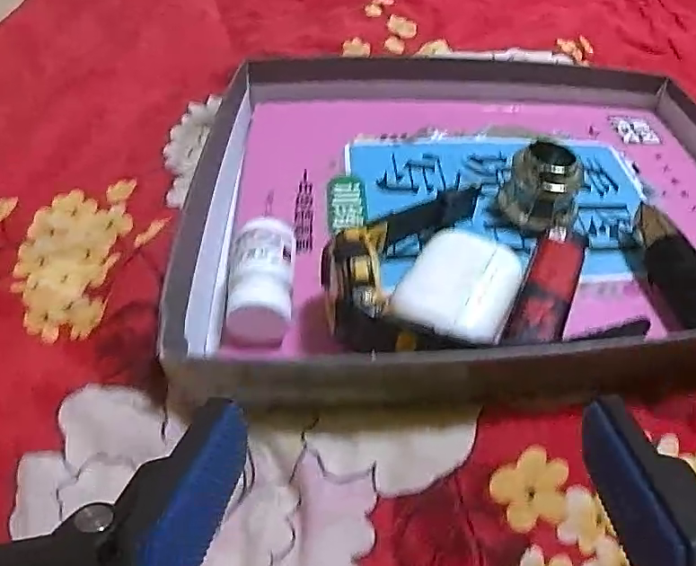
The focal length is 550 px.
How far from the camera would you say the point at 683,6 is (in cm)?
49.6

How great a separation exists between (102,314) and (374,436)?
0.442ft

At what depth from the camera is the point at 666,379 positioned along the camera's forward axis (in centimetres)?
20.2

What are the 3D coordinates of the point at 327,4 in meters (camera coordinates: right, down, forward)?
(-0.023, -0.235, 0.426)

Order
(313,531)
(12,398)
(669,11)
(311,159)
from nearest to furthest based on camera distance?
(313,531) < (12,398) < (311,159) < (669,11)

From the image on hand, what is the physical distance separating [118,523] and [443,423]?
14.3 cm

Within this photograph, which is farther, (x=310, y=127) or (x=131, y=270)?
(x=310, y=127)

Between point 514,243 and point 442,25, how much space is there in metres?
0.242

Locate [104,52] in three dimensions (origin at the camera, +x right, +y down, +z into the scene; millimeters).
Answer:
(-204, -183, 391)

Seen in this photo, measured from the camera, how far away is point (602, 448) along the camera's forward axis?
100 mm

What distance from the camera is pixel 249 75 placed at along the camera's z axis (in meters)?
0.335

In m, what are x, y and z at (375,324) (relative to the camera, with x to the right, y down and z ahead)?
(0.009, 0.014, 0.189)

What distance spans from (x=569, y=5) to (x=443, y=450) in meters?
0.485

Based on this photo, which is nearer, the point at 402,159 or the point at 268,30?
the point at 402,159

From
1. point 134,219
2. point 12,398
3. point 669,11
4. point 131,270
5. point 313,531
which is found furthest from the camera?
point 669,11

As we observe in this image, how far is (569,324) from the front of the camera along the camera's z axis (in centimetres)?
22.3

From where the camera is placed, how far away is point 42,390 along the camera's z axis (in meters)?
0.201

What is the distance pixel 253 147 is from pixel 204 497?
0.247 metres

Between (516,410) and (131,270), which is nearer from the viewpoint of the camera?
(516,410)

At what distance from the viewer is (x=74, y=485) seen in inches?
6.89

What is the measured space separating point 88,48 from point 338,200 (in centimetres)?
29.1

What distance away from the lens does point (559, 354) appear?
0.589 ft

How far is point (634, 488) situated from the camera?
0.269 feet
